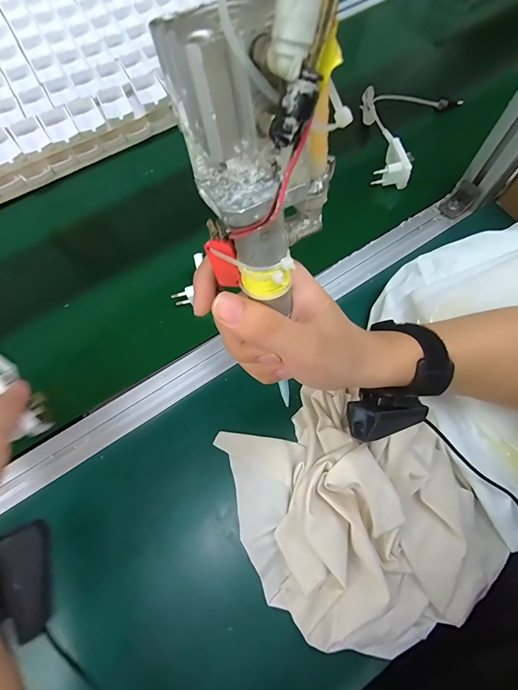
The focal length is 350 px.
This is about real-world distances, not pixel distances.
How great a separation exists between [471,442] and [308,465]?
0.538ft

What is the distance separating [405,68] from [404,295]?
963mm

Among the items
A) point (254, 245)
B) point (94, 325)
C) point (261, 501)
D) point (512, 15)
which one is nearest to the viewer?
point (254, 245)

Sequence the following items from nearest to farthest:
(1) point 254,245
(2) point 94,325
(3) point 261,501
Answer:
(1) point 254,245, (3) point 261,501, (2) point 94,325

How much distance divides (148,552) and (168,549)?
0.077ft

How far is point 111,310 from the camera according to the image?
2.108ft

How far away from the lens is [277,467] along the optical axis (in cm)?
35.2

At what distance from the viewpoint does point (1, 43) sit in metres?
0.578

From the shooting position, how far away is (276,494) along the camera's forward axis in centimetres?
34.2

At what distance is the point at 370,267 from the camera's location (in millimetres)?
443

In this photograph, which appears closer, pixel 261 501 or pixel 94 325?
pixel 261 501

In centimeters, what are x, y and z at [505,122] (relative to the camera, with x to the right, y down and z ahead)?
(27.2, -24.7, 39.2)

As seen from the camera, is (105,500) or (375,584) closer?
(375,584)

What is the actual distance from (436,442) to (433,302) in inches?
5.41

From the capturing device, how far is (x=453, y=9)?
2.454 feet

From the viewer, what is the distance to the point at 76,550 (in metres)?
0.366

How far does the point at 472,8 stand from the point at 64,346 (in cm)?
107.1

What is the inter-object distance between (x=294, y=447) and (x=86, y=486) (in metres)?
0.249

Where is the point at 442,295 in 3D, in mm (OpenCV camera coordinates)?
(183, -50, 353)

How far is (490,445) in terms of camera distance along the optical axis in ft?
1.119

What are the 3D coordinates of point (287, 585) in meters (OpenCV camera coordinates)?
(0.025, 0.215, 0.315)

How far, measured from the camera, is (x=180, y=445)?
49.5 centimetres
